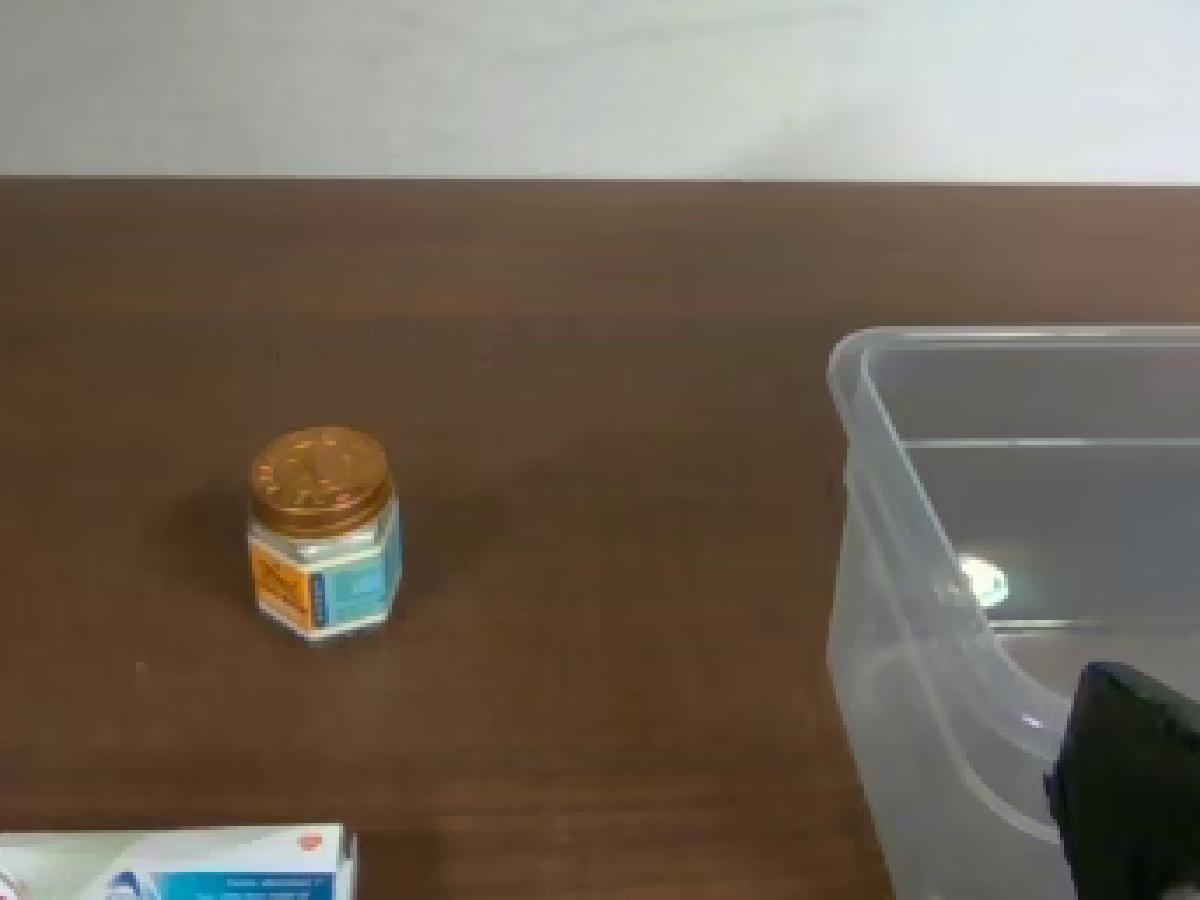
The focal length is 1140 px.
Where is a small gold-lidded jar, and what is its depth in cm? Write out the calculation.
Position in the image: (327, 506)
Edges: (325, 428), (325, 639)
Apparent size = 639 − 428 = 211 px
Physical size ≈ 6.1 cm
Distance from the camera = focal length × physical size / apparent size = 1140 × 6.1 / 211 = 33.0 cm
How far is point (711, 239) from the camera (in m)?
0.57
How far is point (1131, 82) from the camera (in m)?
0.61
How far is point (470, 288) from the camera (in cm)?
52.7
